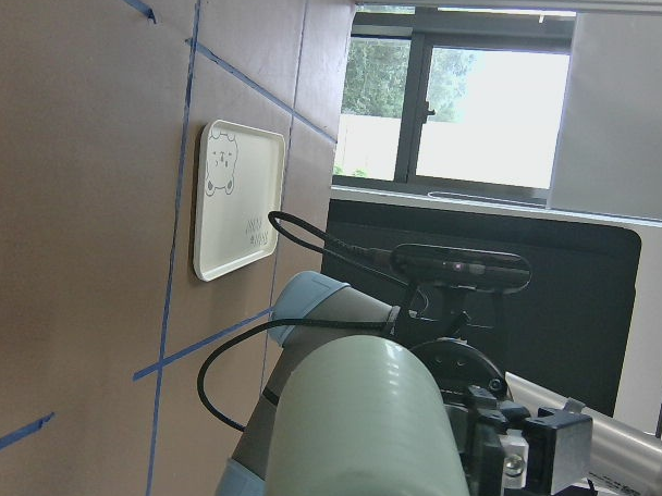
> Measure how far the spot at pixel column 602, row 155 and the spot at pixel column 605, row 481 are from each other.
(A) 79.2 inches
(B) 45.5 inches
(A)
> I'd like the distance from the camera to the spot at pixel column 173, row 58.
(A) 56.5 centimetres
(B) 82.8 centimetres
(A)
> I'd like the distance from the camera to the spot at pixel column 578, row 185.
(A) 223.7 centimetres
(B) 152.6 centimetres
(A)
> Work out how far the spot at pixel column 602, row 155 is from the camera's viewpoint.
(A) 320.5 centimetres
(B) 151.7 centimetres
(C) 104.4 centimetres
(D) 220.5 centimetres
(D)
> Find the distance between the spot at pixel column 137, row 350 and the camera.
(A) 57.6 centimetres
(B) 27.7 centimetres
(A)
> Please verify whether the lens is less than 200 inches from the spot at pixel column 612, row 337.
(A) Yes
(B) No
(A)
